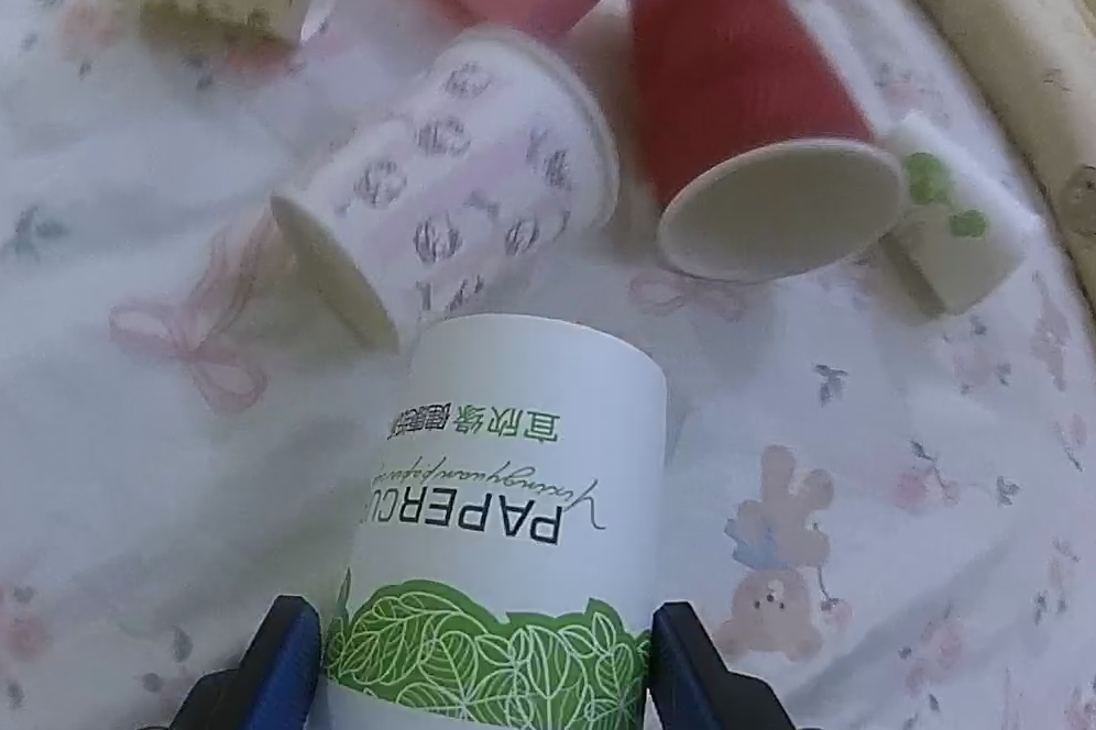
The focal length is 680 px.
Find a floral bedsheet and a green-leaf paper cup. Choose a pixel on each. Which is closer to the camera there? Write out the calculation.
Floral bedsheet: at (33, 413), depth ≈ 15.3 cm
Green-leaf paper cup: at (485, 656), depth ≈ 9.2 cm
Depths: 9.2 < 15.3
Closer: green-leaf paper cup
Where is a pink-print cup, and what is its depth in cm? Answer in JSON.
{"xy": [491, 159], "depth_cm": 14.8}
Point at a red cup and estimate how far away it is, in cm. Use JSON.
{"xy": [766, 169], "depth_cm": 16.9}
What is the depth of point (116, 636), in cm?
15.1
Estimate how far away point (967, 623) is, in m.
0.239
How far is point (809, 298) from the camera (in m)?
0.248
